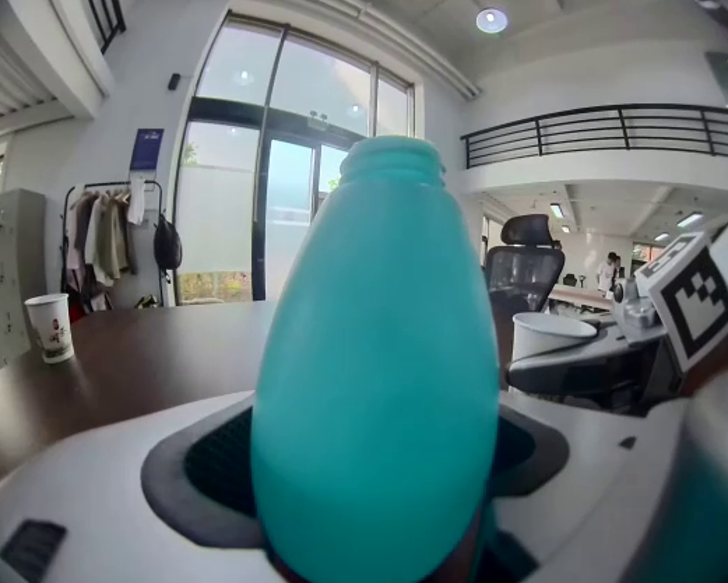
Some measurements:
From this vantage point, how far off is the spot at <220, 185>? The spot at <220, 185> sits about 1966 millimetres away.
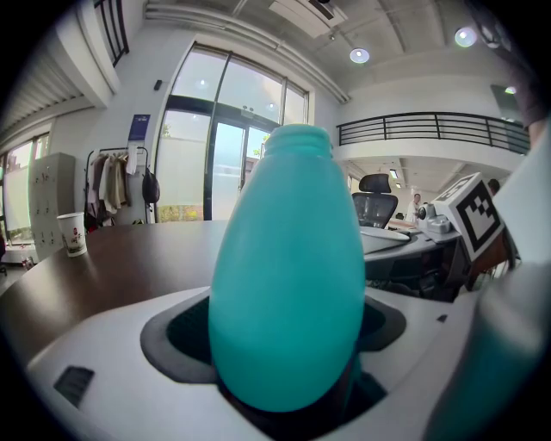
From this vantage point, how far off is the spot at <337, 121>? The spot at <337, 121> sits about 3473 millimetres away.
